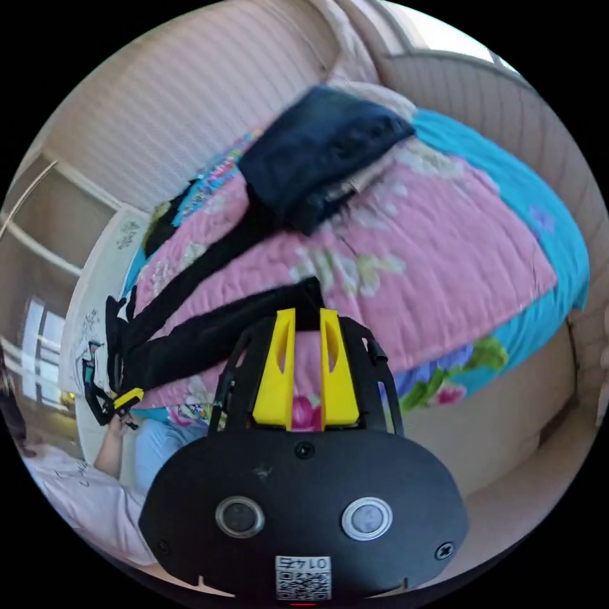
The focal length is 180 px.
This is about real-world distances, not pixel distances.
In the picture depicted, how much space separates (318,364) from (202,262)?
0.390m

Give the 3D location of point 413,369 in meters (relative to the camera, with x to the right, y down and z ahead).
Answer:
(0.116, 0.063, 0.164)

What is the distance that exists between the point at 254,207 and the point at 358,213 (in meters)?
0.204

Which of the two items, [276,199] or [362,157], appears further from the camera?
[276,199]

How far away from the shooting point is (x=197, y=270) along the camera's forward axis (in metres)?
0.408

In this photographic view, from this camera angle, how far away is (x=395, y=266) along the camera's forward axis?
19.7 centimetres

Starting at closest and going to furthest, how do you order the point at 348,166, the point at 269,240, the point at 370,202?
the point at 348,166
the point at 370,202
the point at 269,240

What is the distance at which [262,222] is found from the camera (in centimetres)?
31.1

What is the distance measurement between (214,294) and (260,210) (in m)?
0.192

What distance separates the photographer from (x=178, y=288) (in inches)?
17.52

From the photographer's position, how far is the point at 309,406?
21.5cm

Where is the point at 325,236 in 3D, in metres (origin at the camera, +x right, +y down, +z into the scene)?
(0.031, -0.117, 0.265)

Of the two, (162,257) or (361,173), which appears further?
(162,257)

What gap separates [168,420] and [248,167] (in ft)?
2.193

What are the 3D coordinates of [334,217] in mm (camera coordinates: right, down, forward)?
(49, -155, 271)

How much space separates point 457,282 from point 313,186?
0.755 feet

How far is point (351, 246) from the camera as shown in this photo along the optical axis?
0.237 metres

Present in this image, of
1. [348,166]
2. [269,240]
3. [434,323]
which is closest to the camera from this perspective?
[434,323]

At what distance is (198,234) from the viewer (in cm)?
50.4

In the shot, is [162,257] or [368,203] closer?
[368,203]

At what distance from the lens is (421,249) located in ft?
0.616

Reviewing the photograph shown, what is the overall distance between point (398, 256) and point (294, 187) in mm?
182

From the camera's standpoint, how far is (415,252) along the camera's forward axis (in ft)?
0.624
